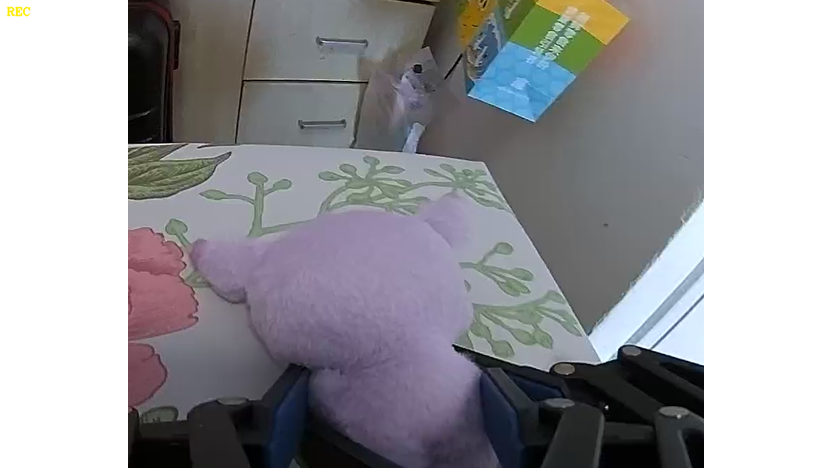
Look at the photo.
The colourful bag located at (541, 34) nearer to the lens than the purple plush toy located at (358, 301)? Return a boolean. False
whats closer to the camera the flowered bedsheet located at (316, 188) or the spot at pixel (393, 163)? The flowered bedsheet located at (316, 188)
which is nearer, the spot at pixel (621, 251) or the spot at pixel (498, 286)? The spot at pixel (498, 286)
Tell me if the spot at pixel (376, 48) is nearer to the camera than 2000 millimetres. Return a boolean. True
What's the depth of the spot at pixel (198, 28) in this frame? Approx. 785 millimetres
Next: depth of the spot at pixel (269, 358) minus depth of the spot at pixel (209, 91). Approx. -715 millimetres
